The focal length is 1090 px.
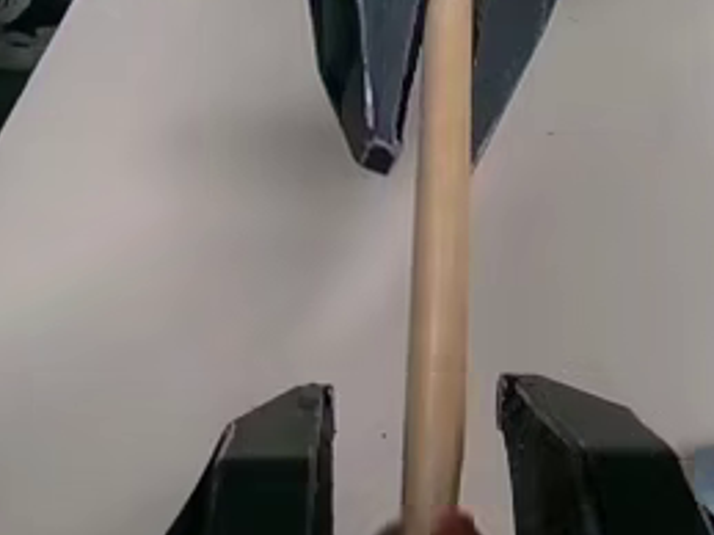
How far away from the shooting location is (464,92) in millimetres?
111

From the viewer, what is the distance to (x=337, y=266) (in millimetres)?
191

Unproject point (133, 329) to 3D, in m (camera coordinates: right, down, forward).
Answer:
(-0.037, 0.010, 0.181)

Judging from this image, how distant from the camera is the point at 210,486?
0.250 ft

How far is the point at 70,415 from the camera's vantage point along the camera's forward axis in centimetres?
17.2

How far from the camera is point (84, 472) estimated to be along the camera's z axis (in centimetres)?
16.8

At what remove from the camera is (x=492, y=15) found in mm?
120

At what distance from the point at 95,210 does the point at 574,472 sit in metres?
0.134

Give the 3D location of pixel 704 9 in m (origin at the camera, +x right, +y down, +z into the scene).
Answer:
(0.073, -0.054, 0.230)

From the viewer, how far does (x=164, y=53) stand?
0.212 metres

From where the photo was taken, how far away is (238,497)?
2.91 inches

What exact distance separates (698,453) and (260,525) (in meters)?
0.118

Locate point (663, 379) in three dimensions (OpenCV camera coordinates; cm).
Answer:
(5.2, 1.9, 18.5)

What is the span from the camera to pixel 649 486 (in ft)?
0.240
